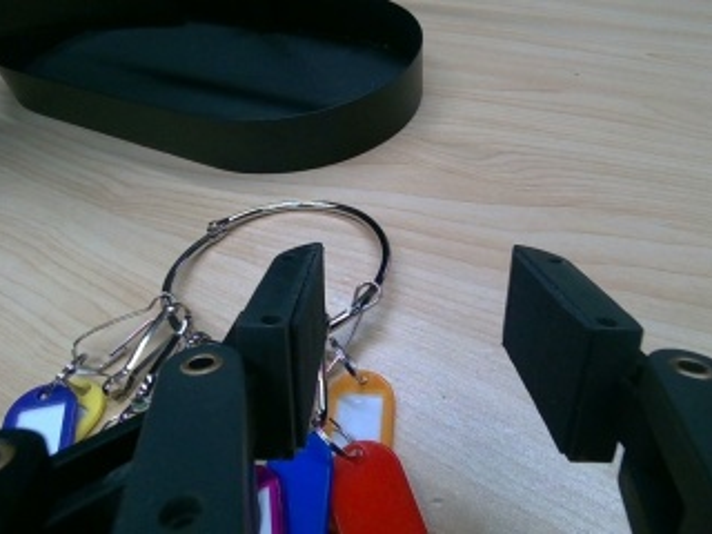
Between the tags located at (x=352, y=490) and the tray located at (x=241, y=139), the one that comes first in depth is the tags.
From the tray located at (x=241, y=139) to the tags located at (x=352, y=490) it is 16.3 cm.
Seen from the camera, the spot at (x=63, y=312) lies at a depth of 19.2 cm.
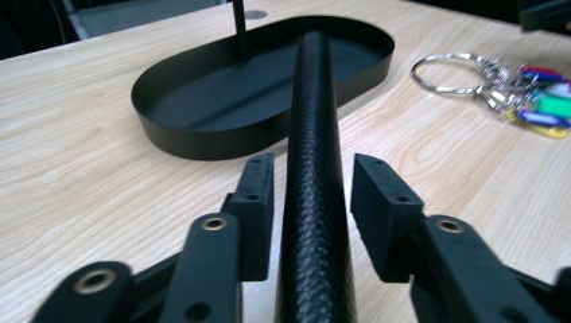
Between the spot at (x=198, y=176) and the long black textured case located at (x=314, y=167), the one that comes first in depth is the long black textured case located at (x=314, y=167).
From the spot at (x=66, y=20) to the long black textured case located at (x=314, y=167) it is 167.0 cm.
Seen from the camera, the spot at (x=204, y=26) lies at a depth of 45.8 cm.
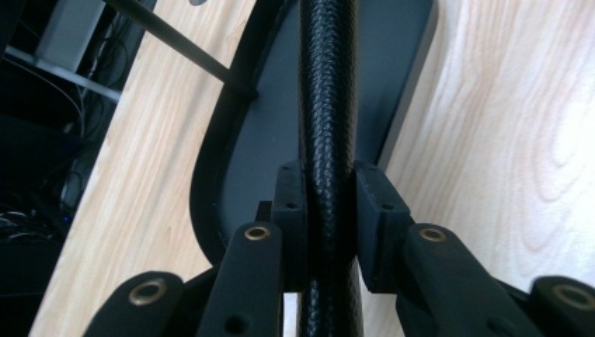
Between the rod located at (x=326, y=106) and the tray located at (x=256, y=141), the one that comes first in depth is the rod.
From the rod located at (x=326, y=106) to the spot at (x=414, y=260) it is 5.6 cm.
Seen from the camera, the spot at (x=62, y=278) lies at a depth of 38.0 cm.
